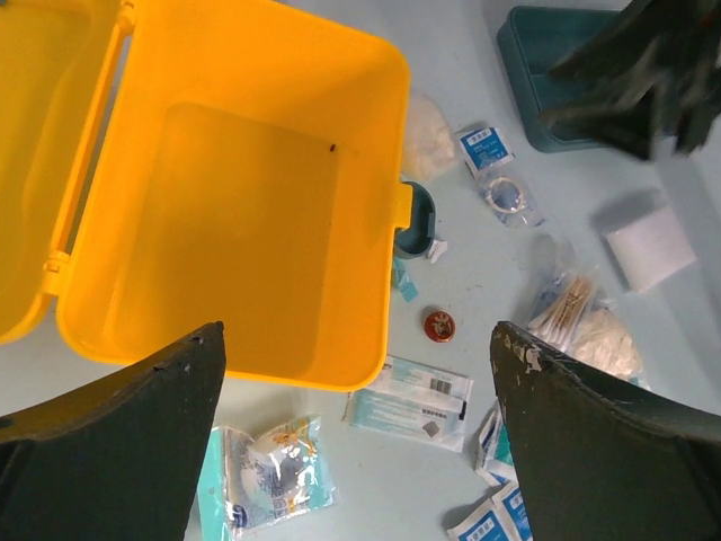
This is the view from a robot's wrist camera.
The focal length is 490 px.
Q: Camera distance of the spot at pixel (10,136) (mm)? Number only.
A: 258
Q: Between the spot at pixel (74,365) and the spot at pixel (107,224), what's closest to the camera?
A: spot at pixel (107,224)
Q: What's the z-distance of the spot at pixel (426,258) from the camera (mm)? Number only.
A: 422
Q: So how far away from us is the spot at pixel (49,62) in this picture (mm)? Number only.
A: 272
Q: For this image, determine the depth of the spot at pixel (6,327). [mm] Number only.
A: 211
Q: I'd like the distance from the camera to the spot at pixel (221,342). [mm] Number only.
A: 147
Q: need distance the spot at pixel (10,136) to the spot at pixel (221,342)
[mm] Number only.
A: 206
